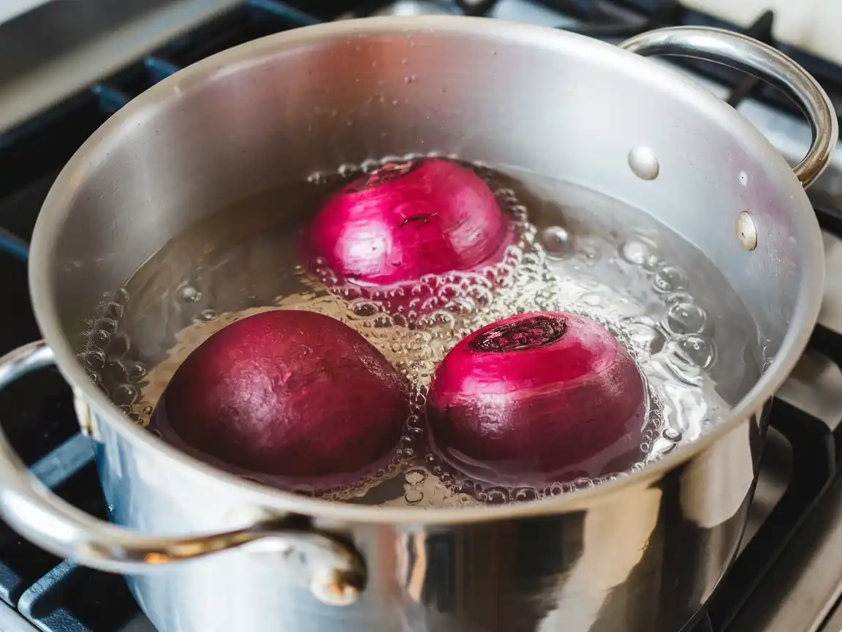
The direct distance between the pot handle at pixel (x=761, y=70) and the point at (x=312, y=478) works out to 0.21 m.
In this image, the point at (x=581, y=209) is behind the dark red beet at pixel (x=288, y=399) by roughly 0.15 m.
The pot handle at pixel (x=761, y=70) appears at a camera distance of 0.51 m.
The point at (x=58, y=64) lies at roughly 0.65 m from the camera.
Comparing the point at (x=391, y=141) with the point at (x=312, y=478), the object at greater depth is the point at (x=391, y=141).
